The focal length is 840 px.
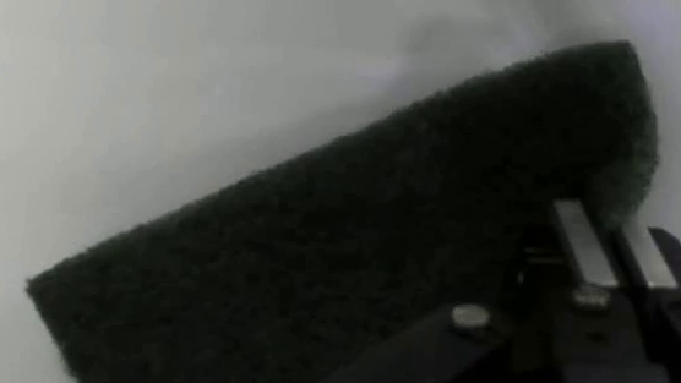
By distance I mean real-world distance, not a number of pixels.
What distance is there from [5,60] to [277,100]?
0.052 meters

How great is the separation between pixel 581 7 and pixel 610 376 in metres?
0.086

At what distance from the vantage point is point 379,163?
0.537 feet

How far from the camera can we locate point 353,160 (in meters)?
0.164

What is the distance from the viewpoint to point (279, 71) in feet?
0.555

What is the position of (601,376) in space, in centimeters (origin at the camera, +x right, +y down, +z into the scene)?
(3.1, 2.2, 9.9)

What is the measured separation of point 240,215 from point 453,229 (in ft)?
0.138

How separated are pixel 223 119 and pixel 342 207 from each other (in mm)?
30

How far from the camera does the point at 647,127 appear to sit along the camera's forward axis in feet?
0.529

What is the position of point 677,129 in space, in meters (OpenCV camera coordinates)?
(0.066, -0.012, 0.159)

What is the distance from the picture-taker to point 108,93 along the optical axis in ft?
0.549

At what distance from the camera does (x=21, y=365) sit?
0.173 meters

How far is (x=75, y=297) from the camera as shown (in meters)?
0.166

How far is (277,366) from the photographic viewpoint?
16.9cm

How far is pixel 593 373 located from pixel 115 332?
0.328 ft

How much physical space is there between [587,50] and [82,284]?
0.108 metres

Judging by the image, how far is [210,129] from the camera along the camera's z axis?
0.555 feet

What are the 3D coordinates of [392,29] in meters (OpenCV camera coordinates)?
(0.011, -0.033, 0.169)
